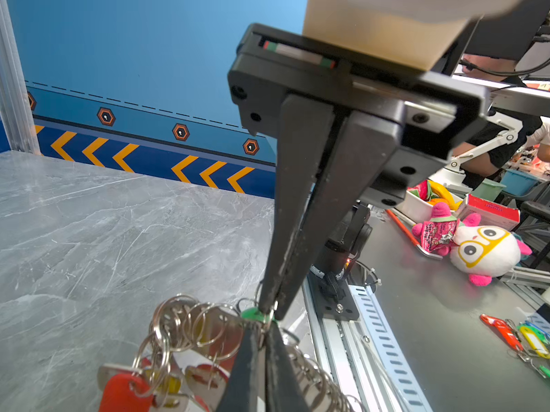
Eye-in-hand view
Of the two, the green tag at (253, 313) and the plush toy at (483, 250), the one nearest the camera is the green tag.
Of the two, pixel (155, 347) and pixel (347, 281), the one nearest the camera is pixel (155, 347).
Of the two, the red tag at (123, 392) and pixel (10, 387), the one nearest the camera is the red tag at (123, 392).
